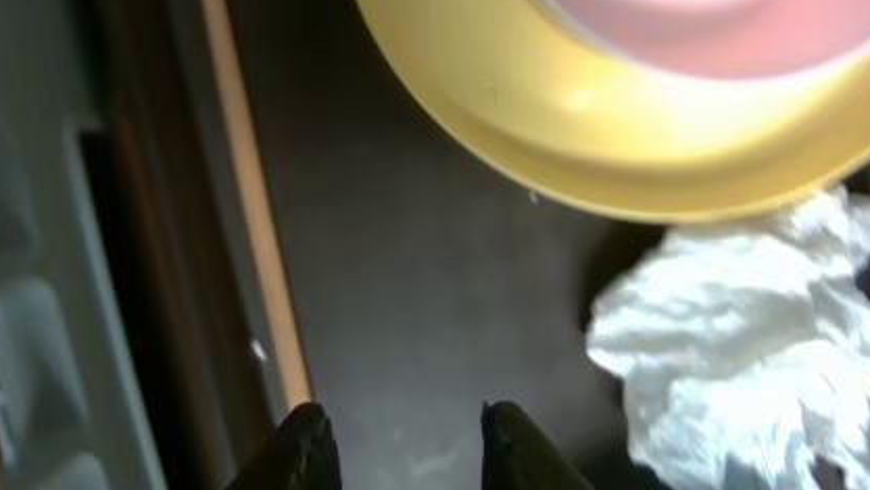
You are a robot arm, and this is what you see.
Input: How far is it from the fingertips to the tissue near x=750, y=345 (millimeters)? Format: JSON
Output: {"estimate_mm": 112}
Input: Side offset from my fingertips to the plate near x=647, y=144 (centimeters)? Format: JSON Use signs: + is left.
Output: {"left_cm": -7.3}
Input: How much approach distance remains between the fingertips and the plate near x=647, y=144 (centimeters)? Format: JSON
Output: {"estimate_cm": 11.3}
